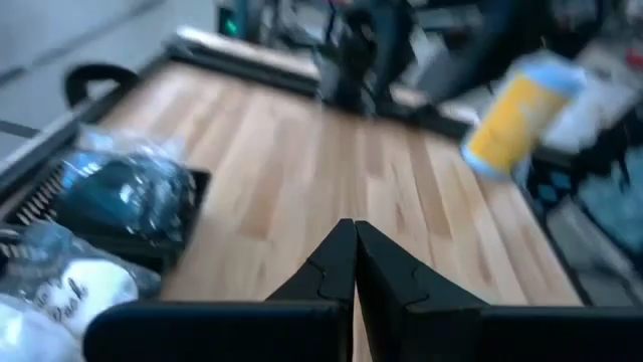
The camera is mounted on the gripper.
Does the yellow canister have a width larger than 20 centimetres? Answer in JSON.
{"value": false}
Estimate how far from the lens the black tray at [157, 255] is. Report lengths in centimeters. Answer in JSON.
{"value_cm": 29.1}
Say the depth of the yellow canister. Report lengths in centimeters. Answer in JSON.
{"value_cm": 53.6}
